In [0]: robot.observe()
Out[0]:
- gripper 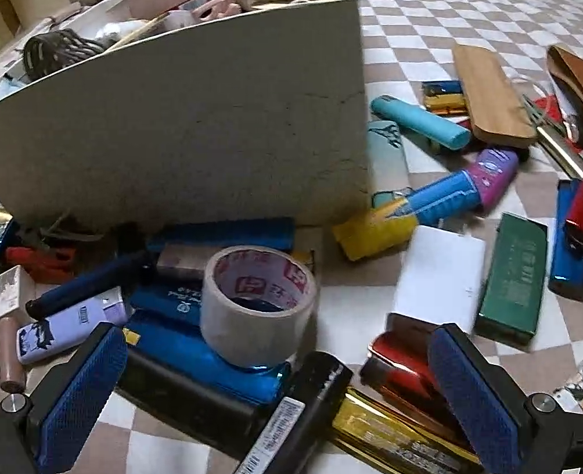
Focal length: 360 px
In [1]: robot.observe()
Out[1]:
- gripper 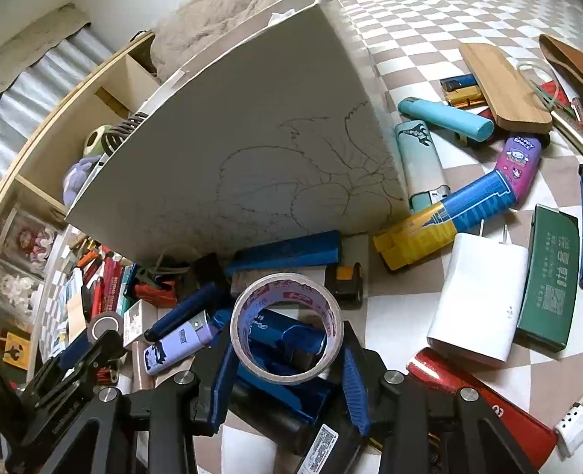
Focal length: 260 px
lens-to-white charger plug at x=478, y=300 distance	7.7cm
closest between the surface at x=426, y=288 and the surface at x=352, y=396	the surface at x=352, y=396
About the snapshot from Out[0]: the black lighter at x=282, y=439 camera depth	11.1cm
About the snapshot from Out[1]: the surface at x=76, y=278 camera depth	34.0cm
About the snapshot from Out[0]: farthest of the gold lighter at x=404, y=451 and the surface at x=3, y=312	the surface at x=3, y=312
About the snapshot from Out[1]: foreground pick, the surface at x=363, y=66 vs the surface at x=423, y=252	the surface at x=363, y=66
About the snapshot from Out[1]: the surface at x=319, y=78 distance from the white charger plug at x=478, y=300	9.4cm
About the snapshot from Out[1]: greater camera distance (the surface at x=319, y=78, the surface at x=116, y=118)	the surface at x=116, y=118
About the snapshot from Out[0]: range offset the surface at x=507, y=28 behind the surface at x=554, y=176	14.8cm
